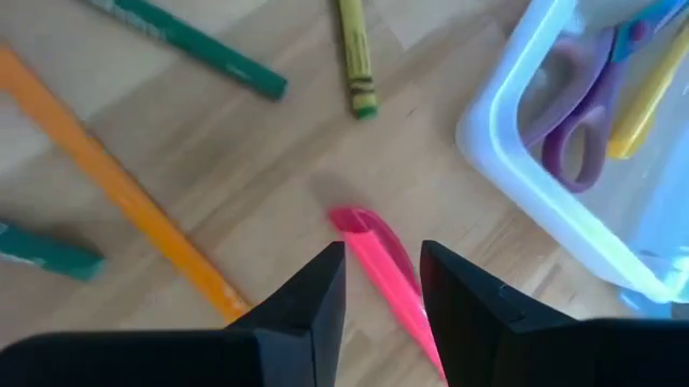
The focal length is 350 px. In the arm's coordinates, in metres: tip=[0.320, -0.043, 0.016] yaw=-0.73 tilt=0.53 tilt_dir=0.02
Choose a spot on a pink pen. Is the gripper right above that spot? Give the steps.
Pink pen: at (376, 253)
Going straight down, the gripper lands at: (358, 245)
Error right in the picture ≈ 0.007 m
Error up in the picture ≈ -0.003 m
Picture right, in the arm's axes = (cos(yaw), sin(yaw)) = (cos(-0.73), sin(-0.73)) = (0.745, -0.667)
Picture up, in the arm's axes = (-sin(yaw), cos(yaw)) = (0.667, 0.745)
Move = error right × picture right + error up × picture up = 0.007 × (0.745, -0.667) + (-0.003) × (0.667, 0.745) = (0.003, -0.007) m
Goal = tip + move = (0.320, -0.043) + (0.003, -0.007) = (0.323, -0.050) m
Distance to move = √(0.003² + (-0.007)²) = 0.008 m
Lined up (within 0.02 m)? 0.008 < 0.02, so yes
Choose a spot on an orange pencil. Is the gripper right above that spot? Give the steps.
Orange pencil: at (118, 188)
Going straight down, the gripper lands at: (358, 245)
Error right in the picture ≈ -0.077 m
Error up in the picture ≈ 0.020 m
Picture right, in the arm's axes = (cos(yaw), sin(yaw)) = (cos(-0.73), sin(-0.73)) = (0.745, -0.667)
Picture up, in the arm's axes = (-sin(yaw), cos(yaw)) = (0.667, 0.745)
Move = error right × picture right + error up × picture up = -0.077 × (0.745, -0.667) + 0.020 × (0.667, 0.745) = (-0.044, 0.066) m
Goal = tip + move = (0.320, -0.043) + (-0.044, 0.066) = (0.276, 0.023) m
Distance to move = √((-0.044)² + 0.066²) = 0.079 m
Lined up (within 0.02 m)? 0.079 ≥ 0.02, so no
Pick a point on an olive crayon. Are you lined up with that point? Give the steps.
Olive crayon: at (355, 59)
Going straight down, the gripper lands at: (358, 245)
Error right in the picture ≈ 0.000 m
Error up in the picture ≈ 0.068 m
Picture right, in the arm's axes = (cos(yaw), sin(yaw)) = (cos(-0.73), sin(-0.73)) = (0.745, -0.667)
Picture up, in the arm's axes = (-sin(yaw), cos(yaw)) = (0.667, 0.745)
Move = error right × picture right + error up × picture up = 0.000 × (0.745, -0.667) + 0.068 × (0.667, 0.745) = (0.045, 0.051) m
Goal = tip + move = (0.320, -0.043) + (0.045, 0.051) = (0.365, 0.008) m
Distance to move = √(0.045² + 0.051²) = 0.068 m
Lined up (within 0.02 m)? 0.068 ≥ 0.02, so no
